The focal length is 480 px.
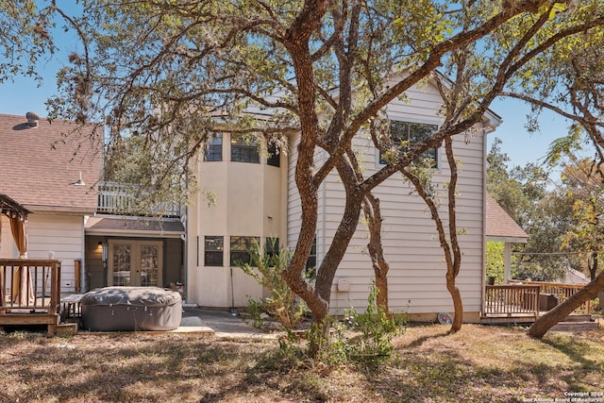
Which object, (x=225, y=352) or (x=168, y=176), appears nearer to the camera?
(x=225, y=352)

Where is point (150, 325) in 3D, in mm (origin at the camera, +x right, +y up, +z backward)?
(-2861, -2335, -8992)

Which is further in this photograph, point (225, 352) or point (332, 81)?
point (332, 81)

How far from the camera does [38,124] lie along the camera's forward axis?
15.7 m

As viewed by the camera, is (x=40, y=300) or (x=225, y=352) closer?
(x=225, y=352)

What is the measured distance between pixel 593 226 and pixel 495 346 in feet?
9.86

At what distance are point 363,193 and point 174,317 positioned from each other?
4971 mm

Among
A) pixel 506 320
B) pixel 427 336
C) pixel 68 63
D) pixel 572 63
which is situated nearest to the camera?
pixel 68 63

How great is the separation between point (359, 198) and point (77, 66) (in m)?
4.15

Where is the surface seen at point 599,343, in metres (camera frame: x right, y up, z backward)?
(6.78, -3.22, -10.84)

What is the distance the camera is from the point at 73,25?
19.9ft

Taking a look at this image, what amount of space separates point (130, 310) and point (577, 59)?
913cm

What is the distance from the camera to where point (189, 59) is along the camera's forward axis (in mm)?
7078

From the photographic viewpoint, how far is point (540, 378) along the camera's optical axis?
700 centimetres

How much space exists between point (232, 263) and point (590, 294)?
8.83 meters

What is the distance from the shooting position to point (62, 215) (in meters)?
12.6

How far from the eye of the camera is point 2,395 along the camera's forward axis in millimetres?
4902

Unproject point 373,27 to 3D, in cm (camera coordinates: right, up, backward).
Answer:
(119, 291, -797)

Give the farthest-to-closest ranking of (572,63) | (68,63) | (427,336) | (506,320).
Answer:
(506,320), (427,336), (572,63), (68,63)

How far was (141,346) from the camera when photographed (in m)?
7.59

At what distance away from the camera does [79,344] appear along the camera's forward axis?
7.60 meters

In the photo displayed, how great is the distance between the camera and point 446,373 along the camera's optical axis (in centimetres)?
689

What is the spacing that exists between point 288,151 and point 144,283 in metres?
7.48
